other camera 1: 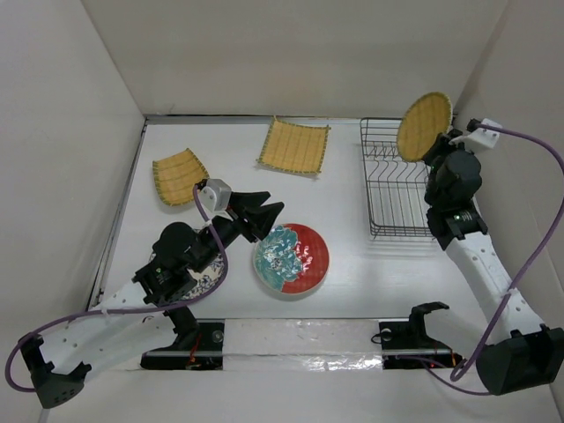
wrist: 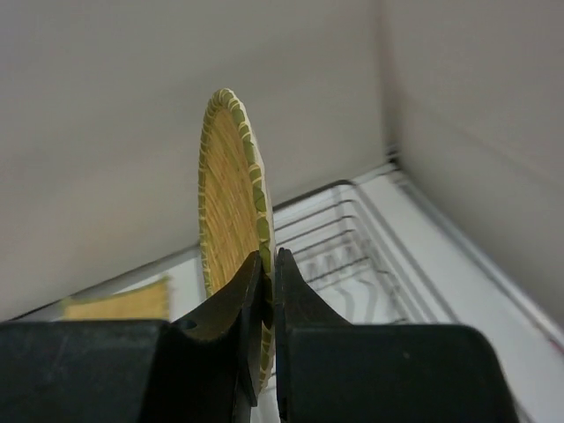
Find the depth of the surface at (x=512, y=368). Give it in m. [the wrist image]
0.398 m.

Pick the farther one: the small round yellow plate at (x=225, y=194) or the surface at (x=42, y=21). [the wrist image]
The surface at (x=42, y=21).

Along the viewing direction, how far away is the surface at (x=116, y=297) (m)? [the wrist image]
0.605 m.

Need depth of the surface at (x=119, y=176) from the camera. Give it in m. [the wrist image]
0.554 m.

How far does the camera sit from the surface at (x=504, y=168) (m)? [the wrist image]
0.436 m.

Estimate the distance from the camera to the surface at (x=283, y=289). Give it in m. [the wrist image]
0.100 m.

